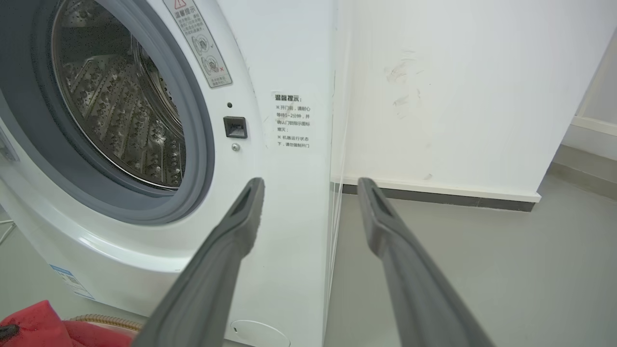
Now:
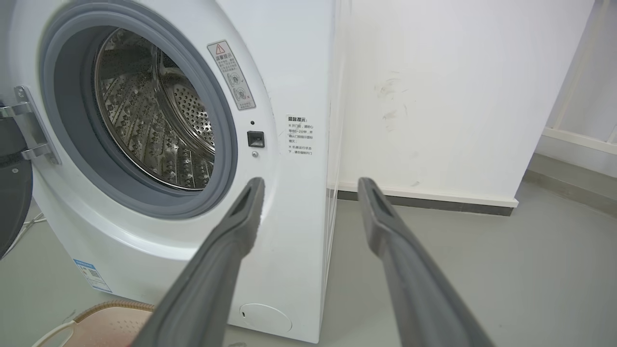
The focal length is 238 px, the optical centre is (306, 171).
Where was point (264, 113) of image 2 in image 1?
[244, 91]
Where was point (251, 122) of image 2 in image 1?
[228, 104]
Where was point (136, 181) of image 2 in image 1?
[107, 179]
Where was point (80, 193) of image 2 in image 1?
[45, 193]
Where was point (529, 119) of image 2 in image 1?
[558, 104]
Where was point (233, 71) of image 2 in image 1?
[198, 32]
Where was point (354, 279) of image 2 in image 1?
[361, 284]
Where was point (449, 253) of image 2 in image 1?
[467, 254]
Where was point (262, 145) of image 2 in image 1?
[244, 136]
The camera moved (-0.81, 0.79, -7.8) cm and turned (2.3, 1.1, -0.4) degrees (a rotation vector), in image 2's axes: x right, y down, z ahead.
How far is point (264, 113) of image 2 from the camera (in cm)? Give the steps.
Same point in image 1: (244, 91)
Lens distortion: small
Corrected for the turn = (244, 91) rotated by (-2.3, -1.1, 0.4) degrees = (240, 101)
Parallax in x = 240 - 264 = -24 px
Pixels from centre = 240 - 306 = -66 px
Depth = (focal length · move right - pixels from centre · move ahead) / parallax = (238 · (-0.81) - (-66) · (-7.8)) / (-24) = (-192.78 - 514.8) / (-24) = -707.58 / (-24) = 29.5 cm
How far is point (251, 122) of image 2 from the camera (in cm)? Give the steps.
Same point in image 1: (228, 104)
Lens distortion: small
Corrected for the turn = (228, 104) rotated by (-2.3, -1.1, 0.4) degrees = (224, 113)
Parallax in x = 224 - 251 = -27 px
Pixels from centre = 224 - 306 = -82 px
Depth = (focal length · move right - pixels from centre · move ahead) / parallax = (238 · (-0.81) - (-82) · (-7.8)) / (-27) = (-192.78 - 639.6) / (-27) = -832.38 / (-27) = 30.8 cm
